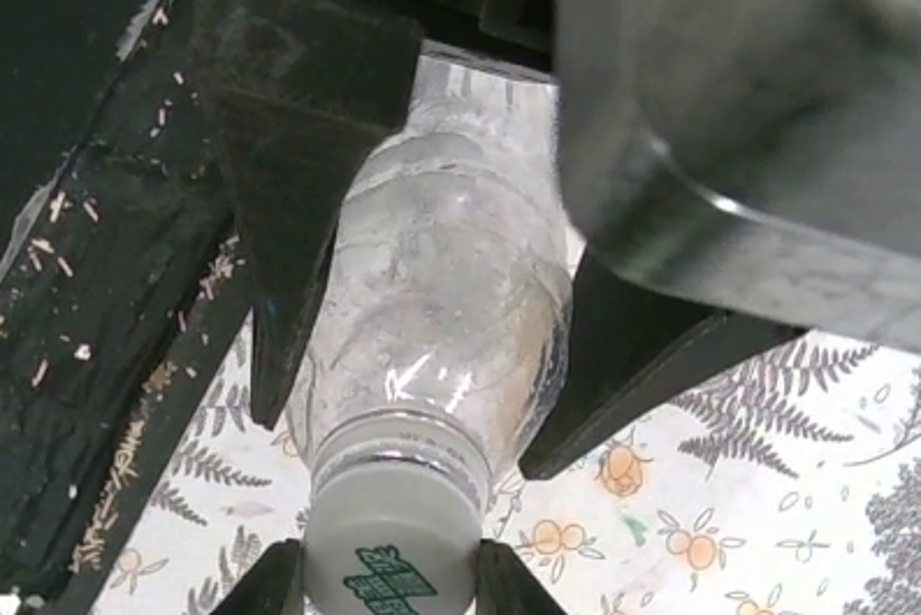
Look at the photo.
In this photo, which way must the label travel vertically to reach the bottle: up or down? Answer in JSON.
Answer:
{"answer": "up"}
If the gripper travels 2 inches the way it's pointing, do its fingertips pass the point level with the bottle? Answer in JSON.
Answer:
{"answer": true}
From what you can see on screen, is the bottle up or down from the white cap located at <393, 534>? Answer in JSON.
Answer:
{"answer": "up"}
